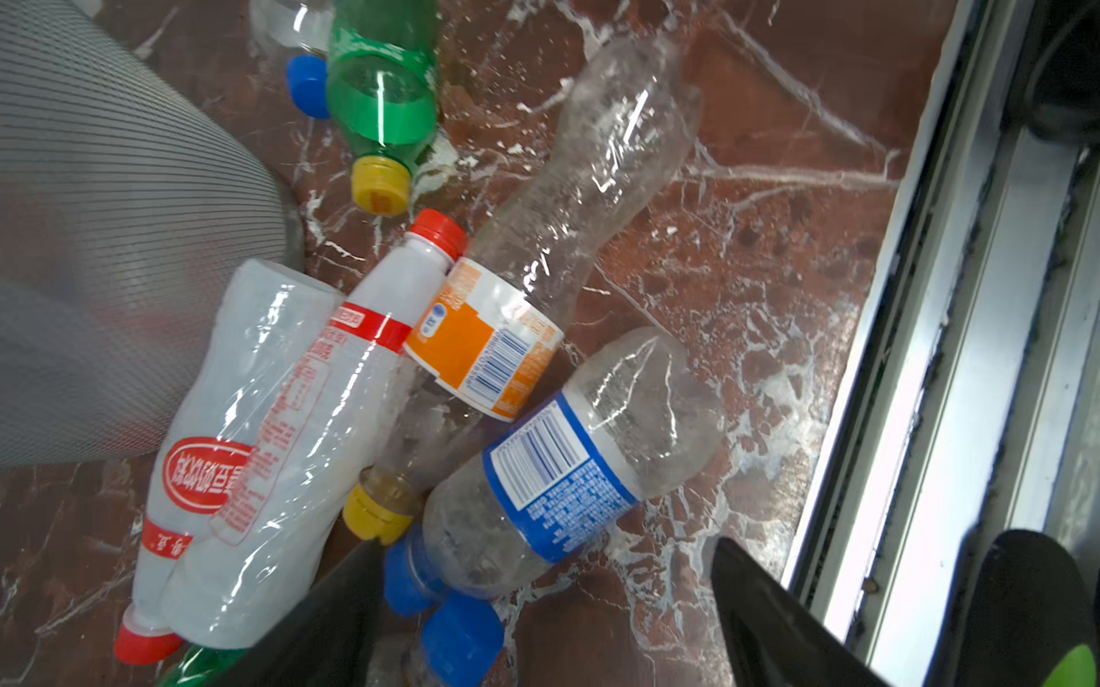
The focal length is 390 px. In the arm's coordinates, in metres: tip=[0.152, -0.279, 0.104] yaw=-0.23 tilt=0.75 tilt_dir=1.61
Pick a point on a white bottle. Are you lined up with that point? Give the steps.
White bottle: pixel (277, 308)
Spot straight below the gripper: (576, 525)
Offset right in the picture ≈ -0.144 m
Offset up in the picture ≈ 0.088 m
Picture right, in the arm's axes = (cos(yaw), sin(yaw)) = (cos(-0.23), sin(-0.23)) = (0.974, -0.228)
Picture up, in the arm's axes = (-sin(yaw), cos(yaw)) = (0.228, 0.974)
Move = offset right × picture right + offset up × picture up = -0.144 × (0.974, -0.228) + 0.088 × (0.228, 0.974) = (-0.120, 0.119) m
Goal = tip + move = (0.152, -0.279) + (-0.120, 0.119) = (0.032, -0.160) m
Length of the move = √((-0.120)² + 0.119²) = 0.169 m
Lined up (within 0.02 m)? 0.169 ≥ 0.02, so no
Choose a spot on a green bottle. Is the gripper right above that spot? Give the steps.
Green bottle: pixel (380, 89)
Spot straight below the gripper: (576, 525)
Offset right in the picture ≈ -0.102 m
Offset up in the picture ≈ 0.202 m
Picture right, in the arm's axes = (cos(yaw), sin(yaw)) = (cos(-0.23), sin(-0.23)) = (0.974, -0.228)
Picture up, in the arm's axes = (-sin(yaw), cos(yaw)) = (0.228, 0.974)
Move = offset right × picture right + offset up × picture up = -0.102 × (0.974, -0.228) + 0.202 × (0.228, 0.974) = (-0.053, 0.220) m
Goal = tip + move = (0.152, -0.279) + (-0.053, 0.220) = (0.099, -0.059) m
Length of the move = √((-0.053)² + 0.220²) = 0.226 m
Lined up (within 0.02 m)? 0.226 ≥ 0.02, so no
